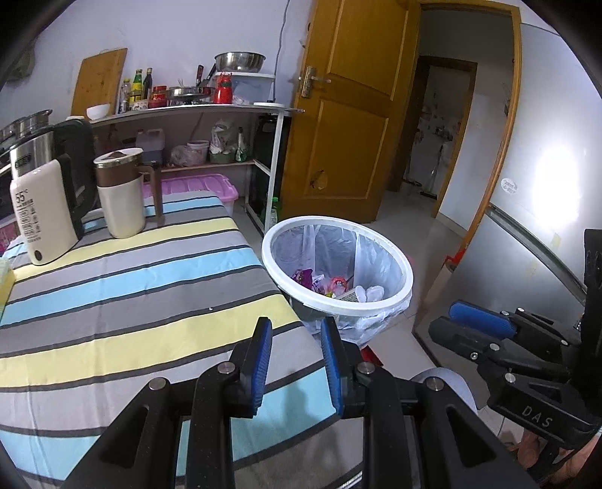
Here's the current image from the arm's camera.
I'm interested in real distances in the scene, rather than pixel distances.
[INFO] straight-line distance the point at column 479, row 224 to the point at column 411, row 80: 1264 millimetres
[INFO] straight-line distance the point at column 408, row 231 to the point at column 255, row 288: 1867 millimetres
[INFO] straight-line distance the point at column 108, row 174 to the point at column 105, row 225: 141 millimetres
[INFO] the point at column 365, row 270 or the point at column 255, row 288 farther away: the point at column 365, row 270
